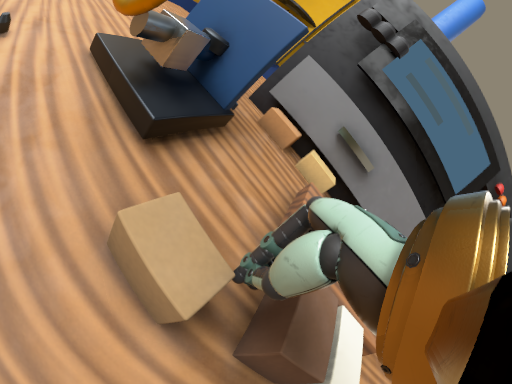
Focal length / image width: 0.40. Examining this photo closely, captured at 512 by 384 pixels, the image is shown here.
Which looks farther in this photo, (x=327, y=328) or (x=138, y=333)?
(x=327, y=328)

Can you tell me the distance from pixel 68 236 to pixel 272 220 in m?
0.250

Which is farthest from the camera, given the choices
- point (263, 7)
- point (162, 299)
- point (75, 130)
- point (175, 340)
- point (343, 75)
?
point (343, 75)

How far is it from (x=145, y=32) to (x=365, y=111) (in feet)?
1.756

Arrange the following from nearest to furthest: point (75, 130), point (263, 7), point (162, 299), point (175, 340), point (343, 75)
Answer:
point (162, 299), point (175, 340), point (75, 130), point (263, 7), point (343, 75)

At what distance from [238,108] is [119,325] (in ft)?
1.571

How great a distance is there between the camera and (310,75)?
0.460m

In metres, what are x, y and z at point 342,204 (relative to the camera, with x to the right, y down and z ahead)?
(0.041, 0.006, 0.093)

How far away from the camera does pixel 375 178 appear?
486 millimetres

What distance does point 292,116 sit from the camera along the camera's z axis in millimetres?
517

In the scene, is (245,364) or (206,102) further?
(206,102)

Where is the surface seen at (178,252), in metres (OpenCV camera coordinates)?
(-0.045, 0.035, 0.109)

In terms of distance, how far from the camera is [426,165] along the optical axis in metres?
0.452

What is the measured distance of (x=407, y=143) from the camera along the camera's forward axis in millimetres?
459

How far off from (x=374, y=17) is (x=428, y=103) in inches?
9.87

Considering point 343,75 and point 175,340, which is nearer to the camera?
point 175,340

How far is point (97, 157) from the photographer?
147mm

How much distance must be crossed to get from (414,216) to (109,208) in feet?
2.185

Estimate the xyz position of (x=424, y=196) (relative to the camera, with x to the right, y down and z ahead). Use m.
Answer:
(0.513, 0.014, 0.480)

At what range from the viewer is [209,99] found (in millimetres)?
297

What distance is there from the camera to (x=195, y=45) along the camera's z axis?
21.1cm

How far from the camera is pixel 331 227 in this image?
0.267 ft

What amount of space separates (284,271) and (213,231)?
134 millimetres
